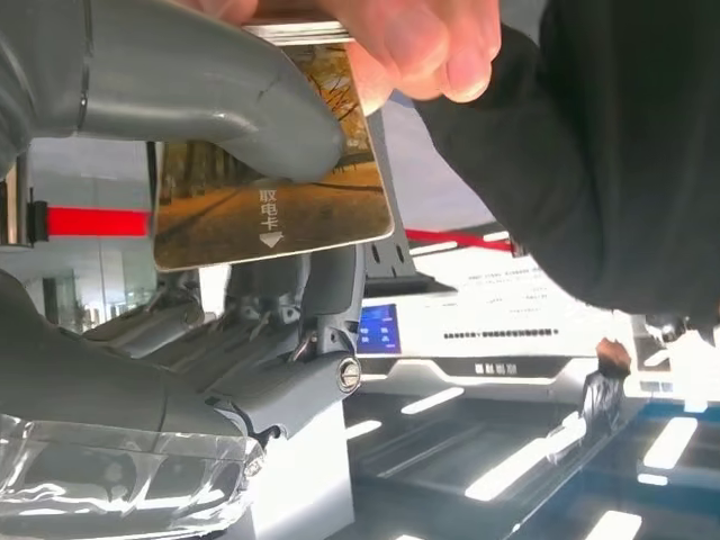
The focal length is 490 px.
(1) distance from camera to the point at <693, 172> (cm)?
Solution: About 45.0 cm.
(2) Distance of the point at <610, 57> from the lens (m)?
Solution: 0.462 m from the camera.
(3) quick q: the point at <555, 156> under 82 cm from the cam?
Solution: yes
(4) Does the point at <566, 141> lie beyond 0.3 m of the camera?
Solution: yes
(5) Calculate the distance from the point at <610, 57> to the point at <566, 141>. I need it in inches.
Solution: It's about 3.1 in.
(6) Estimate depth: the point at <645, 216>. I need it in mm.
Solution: Somewhere near 476 mm.
